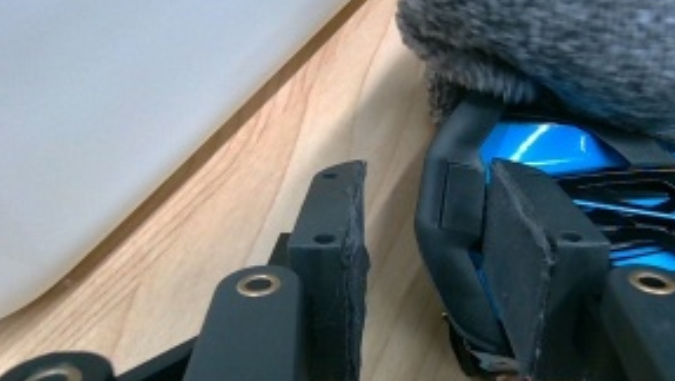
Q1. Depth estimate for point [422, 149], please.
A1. About 15.5 cm.

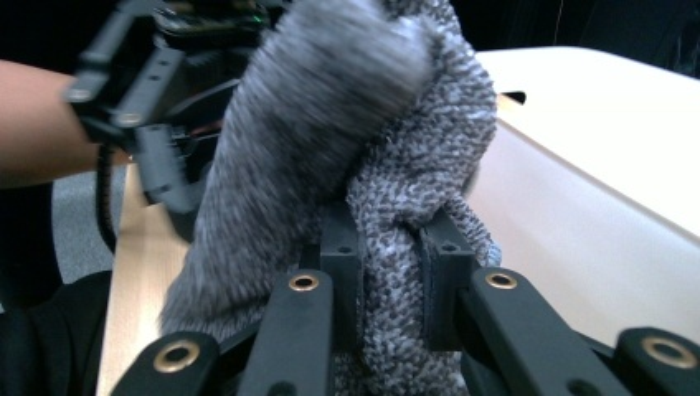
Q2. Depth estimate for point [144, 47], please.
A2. About 15.1 cm.

